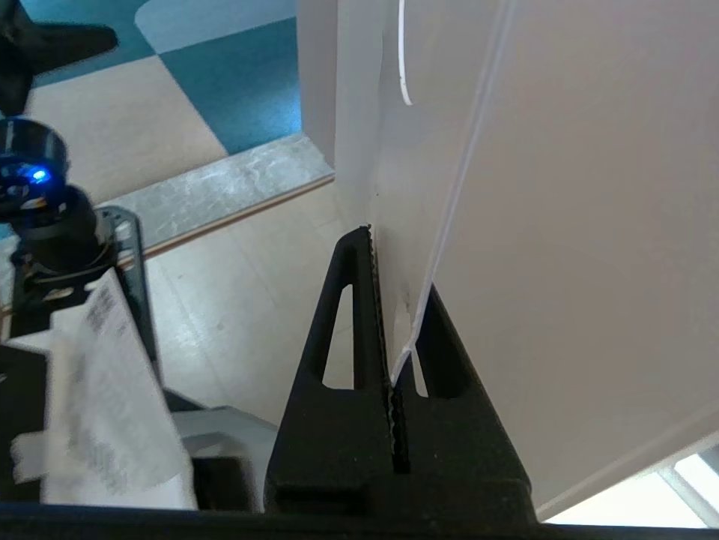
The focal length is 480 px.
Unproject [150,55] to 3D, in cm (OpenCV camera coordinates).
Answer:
(-81.4, -82.9, 181.3)

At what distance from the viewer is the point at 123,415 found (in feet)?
1.100

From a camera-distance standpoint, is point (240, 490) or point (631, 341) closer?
point (631, 341)

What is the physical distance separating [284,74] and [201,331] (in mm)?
1072

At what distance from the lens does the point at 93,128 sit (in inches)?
60.75

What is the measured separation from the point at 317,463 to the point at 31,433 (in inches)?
8.18

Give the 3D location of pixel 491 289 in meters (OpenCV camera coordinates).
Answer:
(0.151, 0.022, 0.571)

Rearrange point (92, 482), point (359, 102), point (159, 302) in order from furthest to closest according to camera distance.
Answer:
point (159, 302)
point (359, 102)
point (92, 482)

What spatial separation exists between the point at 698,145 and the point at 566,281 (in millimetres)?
167

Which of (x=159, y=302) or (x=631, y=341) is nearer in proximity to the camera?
(x=631, y=341)

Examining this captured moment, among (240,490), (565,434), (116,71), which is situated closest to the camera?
(565,434)

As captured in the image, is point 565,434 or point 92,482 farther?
point 565,434

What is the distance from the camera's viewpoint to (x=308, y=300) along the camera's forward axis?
3.861 ft

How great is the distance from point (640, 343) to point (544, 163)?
6.54 inches

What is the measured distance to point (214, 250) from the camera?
4.102ft

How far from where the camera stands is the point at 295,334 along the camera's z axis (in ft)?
3.669

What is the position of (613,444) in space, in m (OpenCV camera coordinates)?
(0.213, 0.147, 0.419)

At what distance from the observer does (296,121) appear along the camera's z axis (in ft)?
5.195

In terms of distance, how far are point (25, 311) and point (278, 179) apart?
0.948 metres

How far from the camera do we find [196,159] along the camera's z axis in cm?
145.7

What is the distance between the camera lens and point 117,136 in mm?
1518

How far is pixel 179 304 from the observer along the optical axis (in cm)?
115.3

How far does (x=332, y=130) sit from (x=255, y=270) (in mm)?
430
